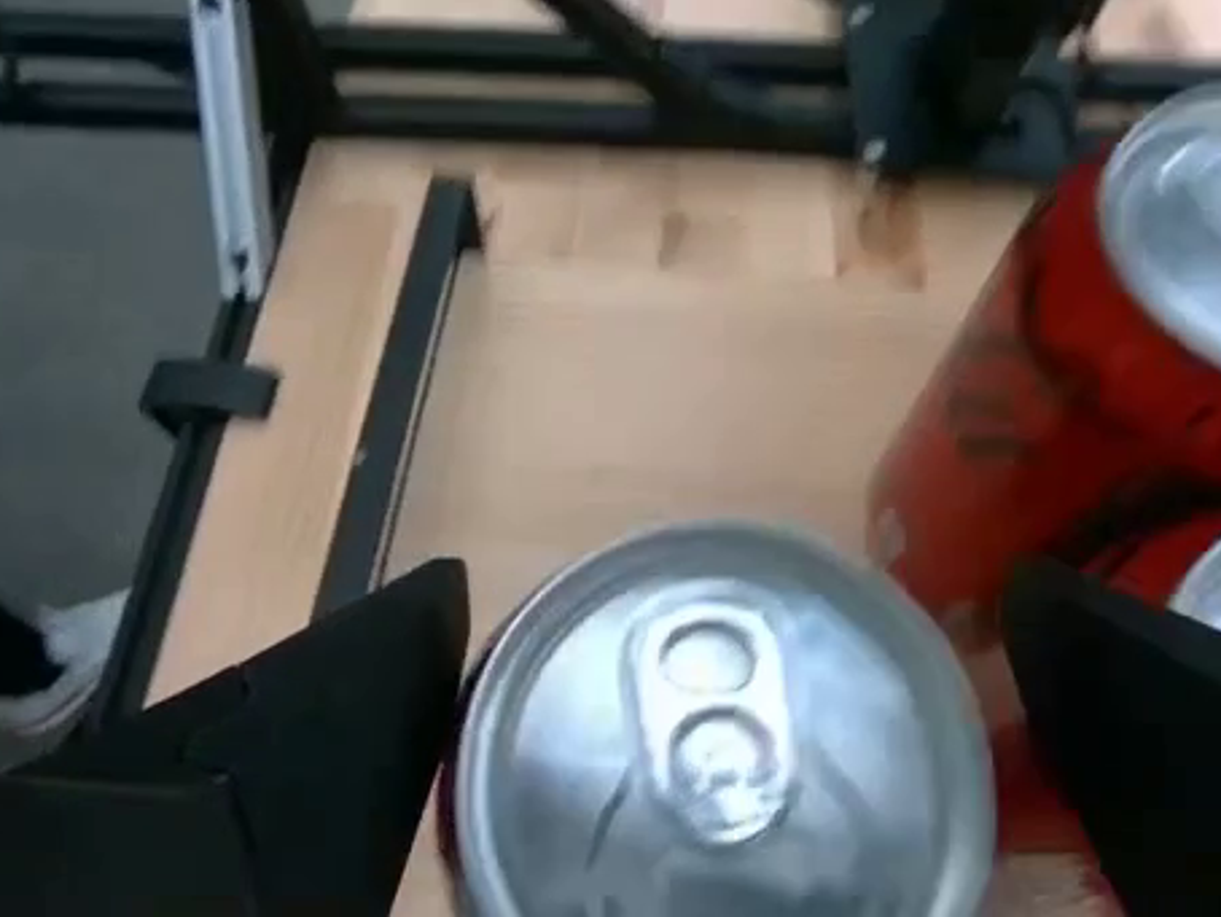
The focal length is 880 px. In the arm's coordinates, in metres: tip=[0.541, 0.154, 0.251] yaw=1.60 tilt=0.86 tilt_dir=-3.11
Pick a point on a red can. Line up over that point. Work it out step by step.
Red can: pixel (719, 716)
Spot straight below the gripper: (744, 586)
Gap right in the image ~ -0.003 m
Gap up in the image ~ -0.017 m
Image right, in the arm's axes = (cos(yaw), sin(yaw)) = (cos(1.60), sin(1.60)) = (-0.029, 1.000)
Image up, in the arm's axes = (-sin(yaw), cos(yaw)) = (-1.000, -0.029)
Move = gap right * image right + gap up * image up = -0.003 * (-0.029, 1.000) + (-0.017) * (-1.000, -0.029) = (0.017, -0.003) m
Target = tip + move = (0.541, 0.154) + (0.017, -0.003) = (0.558, 0.151) m
Distance to move = sqrt(0.017**2 + (-0.003)**2) = 0.017 m
Lined up before moving (within 0.02 m)? 0.017 < 0.02, so yes
